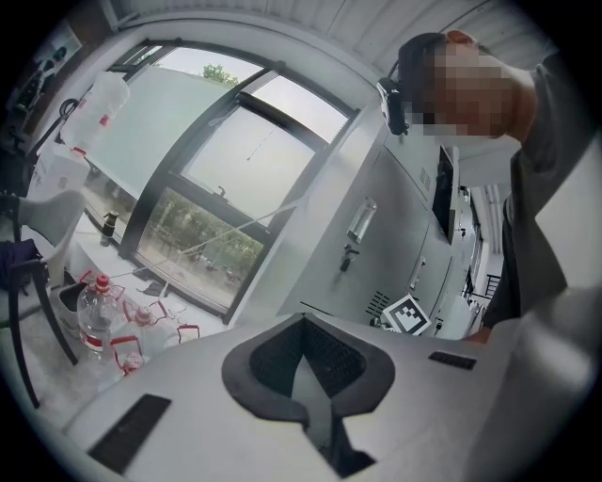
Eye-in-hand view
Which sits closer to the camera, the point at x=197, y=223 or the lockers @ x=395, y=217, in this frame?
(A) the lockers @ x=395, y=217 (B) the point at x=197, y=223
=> (A) the lockers @ x=395, y=217
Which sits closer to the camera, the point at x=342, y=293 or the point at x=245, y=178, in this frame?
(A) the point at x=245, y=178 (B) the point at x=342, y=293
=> (B) the point at x=342, y=293
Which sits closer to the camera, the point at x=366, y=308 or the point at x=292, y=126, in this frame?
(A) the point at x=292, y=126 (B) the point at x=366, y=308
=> (B) the point at x=366, y=308
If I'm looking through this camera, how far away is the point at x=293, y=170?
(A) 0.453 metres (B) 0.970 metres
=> (B) 0.970 metres
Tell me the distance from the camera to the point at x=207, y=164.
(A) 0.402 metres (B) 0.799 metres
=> (B) 0.799 metres
